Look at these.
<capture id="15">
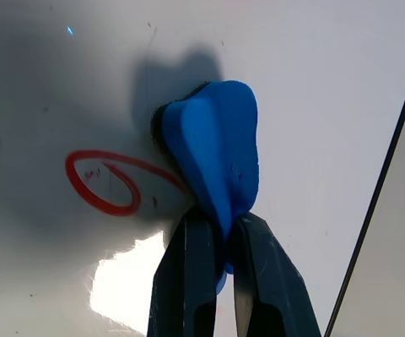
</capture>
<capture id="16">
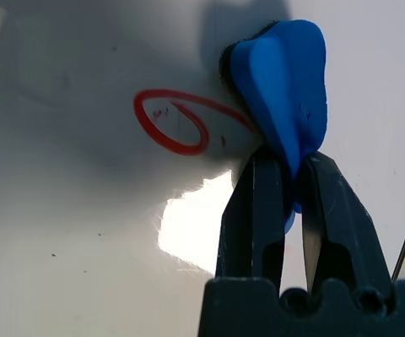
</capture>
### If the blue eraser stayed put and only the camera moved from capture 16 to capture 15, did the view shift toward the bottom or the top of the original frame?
The top.

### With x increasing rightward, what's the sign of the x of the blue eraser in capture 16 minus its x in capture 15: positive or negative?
Positive.

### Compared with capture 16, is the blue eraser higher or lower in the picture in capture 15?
Lower.

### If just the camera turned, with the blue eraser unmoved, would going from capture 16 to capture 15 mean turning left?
No.

